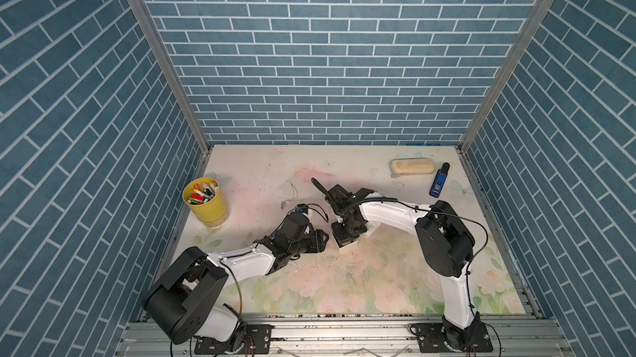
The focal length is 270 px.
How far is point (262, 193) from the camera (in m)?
1.074
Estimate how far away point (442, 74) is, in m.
1.004
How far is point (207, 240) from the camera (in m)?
0.945
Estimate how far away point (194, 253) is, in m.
0.479
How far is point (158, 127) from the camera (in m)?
0.928
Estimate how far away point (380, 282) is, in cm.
86.0
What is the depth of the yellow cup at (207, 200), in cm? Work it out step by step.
True size: about 19.3 cm
Endpoints: (190, 178), (224, 223)
Size in the image = sqrt((224 - 190)^2 + (223 - 178)^2) = 56 px
Distance from the camera = focal length * true size / size in the image = 270 * 19.3 / 56 = 93.1 cm
